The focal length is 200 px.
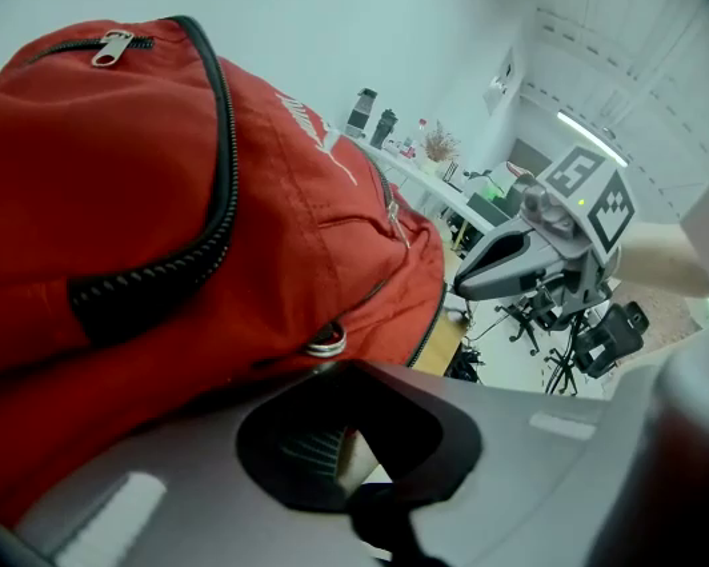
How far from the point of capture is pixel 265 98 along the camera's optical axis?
0.092 metres

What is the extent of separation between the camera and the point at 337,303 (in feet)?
0.292

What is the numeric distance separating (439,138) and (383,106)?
1.301 ft

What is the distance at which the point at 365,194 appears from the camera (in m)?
0.140

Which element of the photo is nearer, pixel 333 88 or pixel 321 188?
pixel 321 188

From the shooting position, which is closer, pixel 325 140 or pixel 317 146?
pixel 317 146

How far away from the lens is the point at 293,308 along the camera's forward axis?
2.97 inches

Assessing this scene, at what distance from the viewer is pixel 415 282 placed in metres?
0.188

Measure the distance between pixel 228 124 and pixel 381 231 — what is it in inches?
4.20

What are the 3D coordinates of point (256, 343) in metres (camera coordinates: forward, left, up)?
(0.062, 0.033, -0.021)

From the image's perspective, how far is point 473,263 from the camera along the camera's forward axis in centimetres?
20.2

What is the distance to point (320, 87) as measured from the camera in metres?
0.654

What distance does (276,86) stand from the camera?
547 mm

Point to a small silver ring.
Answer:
(325, 346)

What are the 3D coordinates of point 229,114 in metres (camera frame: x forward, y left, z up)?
(0.060, 0.053, 0.072)

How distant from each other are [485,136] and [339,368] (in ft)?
8.969

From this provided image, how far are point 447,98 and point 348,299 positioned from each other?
6.391 feet

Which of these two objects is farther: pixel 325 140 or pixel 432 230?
pixel 432 230
